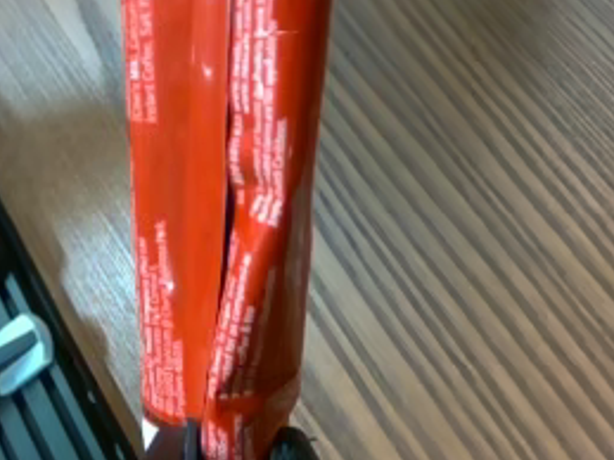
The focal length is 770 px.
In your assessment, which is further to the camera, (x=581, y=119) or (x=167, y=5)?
(x=581, y=119)

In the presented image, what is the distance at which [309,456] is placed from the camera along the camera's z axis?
86 mm

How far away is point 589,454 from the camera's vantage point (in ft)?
0.889

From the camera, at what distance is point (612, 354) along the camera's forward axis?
0.269 meters

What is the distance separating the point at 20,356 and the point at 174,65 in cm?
30.8

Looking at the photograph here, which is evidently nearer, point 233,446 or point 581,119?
point 233,446

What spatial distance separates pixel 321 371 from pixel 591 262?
0.110m

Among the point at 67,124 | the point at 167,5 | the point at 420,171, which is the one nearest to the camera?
the point at 167,5

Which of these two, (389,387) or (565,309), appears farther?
(389,387)

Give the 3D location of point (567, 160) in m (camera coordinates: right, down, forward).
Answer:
(0.091, -0.025, 0.277)

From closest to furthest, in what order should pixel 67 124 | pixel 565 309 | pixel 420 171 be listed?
pixel 565 309 < pixel 420 171 < pixel 67 124

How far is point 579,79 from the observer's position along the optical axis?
27.6 centimetres

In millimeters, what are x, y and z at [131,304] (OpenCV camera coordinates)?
(-82, 34, 353)

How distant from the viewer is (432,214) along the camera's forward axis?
29.6 centimetres

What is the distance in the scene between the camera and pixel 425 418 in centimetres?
29.4

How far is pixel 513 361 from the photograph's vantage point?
28.2 cm

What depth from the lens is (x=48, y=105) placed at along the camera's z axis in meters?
0.381

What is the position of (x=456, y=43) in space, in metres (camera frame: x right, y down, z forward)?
(0.056, -0.071, 0.295)

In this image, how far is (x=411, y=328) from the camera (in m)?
0.298

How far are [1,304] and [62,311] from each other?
1.16 inches

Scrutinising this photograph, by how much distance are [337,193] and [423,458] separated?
0.105 metres

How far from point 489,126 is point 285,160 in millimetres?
224

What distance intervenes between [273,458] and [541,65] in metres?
0.229
